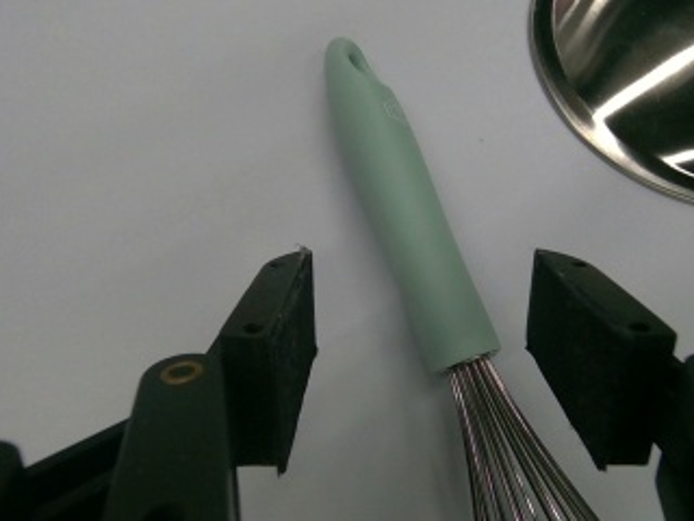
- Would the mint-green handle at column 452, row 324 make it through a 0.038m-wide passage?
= yes
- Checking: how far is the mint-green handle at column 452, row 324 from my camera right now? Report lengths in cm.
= 13.0
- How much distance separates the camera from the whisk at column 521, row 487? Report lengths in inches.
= 4.7
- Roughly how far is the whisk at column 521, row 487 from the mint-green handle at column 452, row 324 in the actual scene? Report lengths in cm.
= 4.5
